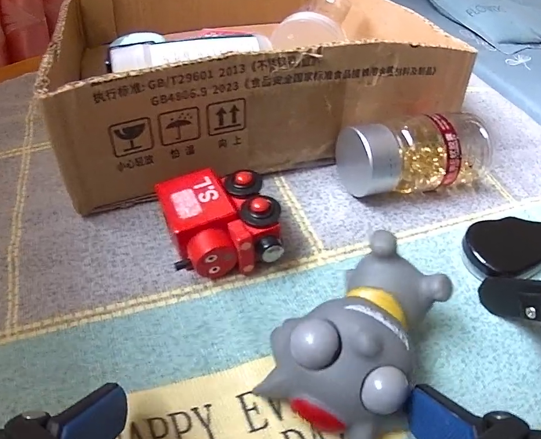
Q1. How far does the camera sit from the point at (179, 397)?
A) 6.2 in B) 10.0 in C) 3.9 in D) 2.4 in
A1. A

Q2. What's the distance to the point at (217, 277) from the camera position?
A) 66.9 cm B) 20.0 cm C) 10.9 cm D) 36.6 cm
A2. B

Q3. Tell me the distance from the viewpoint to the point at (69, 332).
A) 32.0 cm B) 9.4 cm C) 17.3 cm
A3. C

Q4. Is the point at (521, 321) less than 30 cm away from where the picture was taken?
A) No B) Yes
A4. B

